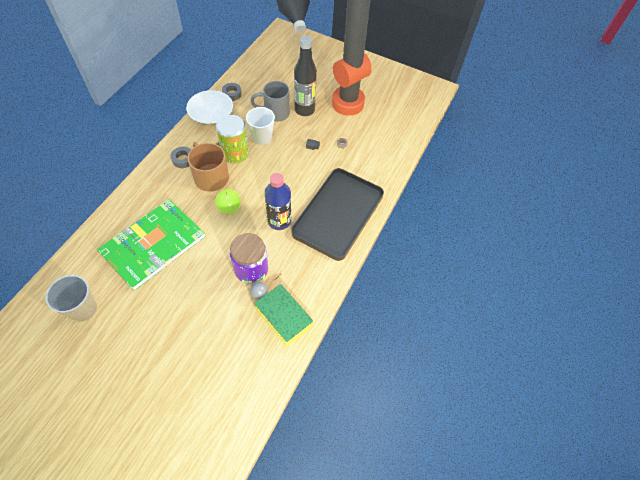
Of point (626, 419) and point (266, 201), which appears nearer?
point (266, 201)

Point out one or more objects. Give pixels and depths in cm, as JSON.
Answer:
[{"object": "bowl", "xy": [209, 106], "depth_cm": 137.2}, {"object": "bottle", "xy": [305, 79], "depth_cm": 125.8}]

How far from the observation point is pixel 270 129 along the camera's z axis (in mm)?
1268

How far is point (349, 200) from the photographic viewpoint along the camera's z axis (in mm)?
1225

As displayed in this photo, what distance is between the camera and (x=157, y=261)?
1.101m

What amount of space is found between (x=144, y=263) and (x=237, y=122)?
41.2cm

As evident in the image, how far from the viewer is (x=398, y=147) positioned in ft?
4.353

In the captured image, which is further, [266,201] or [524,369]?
[524,369]

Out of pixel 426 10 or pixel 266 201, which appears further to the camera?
pixel 426 10

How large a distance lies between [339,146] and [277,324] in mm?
544

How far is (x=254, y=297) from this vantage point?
3.468 feet

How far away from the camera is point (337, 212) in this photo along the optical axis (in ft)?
3.953

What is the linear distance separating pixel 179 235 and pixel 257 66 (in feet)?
2.078

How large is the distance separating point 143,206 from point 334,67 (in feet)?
2.021

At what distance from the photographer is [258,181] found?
1248 millimetres

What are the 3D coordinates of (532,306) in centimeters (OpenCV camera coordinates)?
(84.8, 26.5, 191.8)

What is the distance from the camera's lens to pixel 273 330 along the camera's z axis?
1038mm

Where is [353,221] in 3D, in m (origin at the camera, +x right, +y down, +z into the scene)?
(0.083, -0.046, 1.193)
